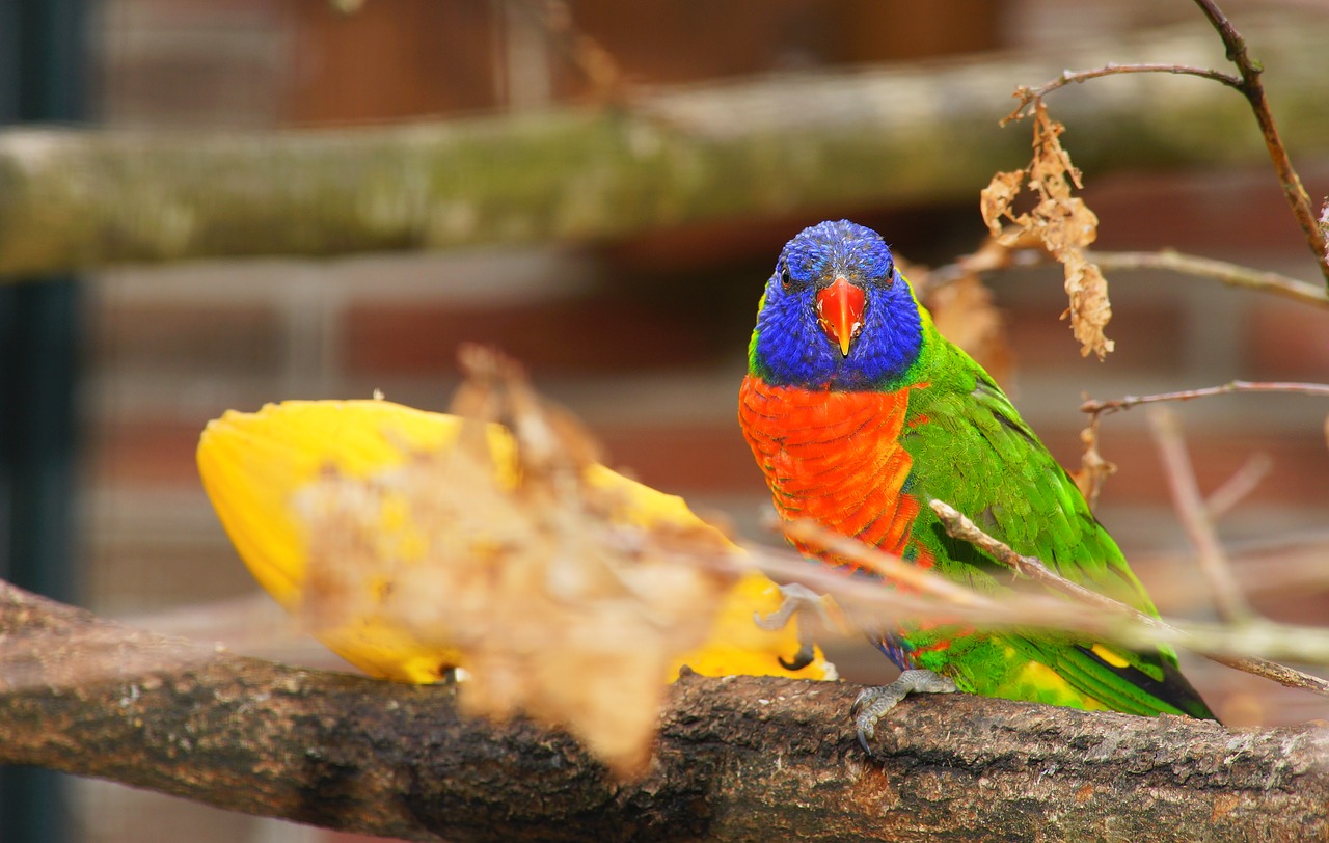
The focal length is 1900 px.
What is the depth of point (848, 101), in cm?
61.6
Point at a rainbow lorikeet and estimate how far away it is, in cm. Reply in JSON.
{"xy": [915, 449], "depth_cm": 46.5}
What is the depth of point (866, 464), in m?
0.461
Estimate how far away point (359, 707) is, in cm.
44.5
